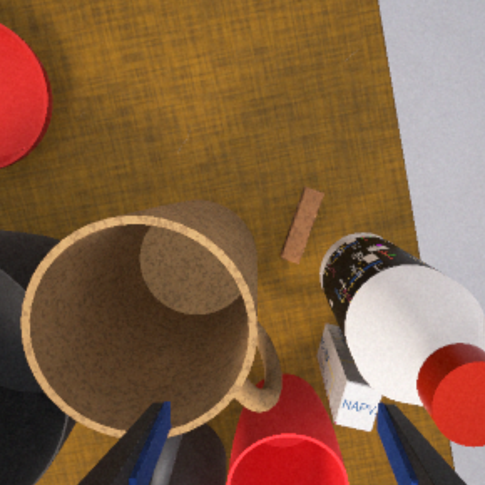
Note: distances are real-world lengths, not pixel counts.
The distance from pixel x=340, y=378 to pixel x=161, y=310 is 127 mm.
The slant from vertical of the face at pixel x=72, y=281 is 2 degrees.
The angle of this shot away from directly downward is 12 degrees.
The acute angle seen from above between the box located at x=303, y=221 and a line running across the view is 72 degrees.
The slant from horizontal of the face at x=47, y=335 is 89 degrees.
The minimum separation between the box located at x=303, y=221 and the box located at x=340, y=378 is 53 mm.
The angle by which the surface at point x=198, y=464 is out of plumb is 2 degrees.
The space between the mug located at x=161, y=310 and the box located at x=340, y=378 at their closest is 33 mm.
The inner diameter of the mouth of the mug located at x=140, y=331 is 87 mm.
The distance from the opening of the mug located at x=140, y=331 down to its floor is 115 mm.
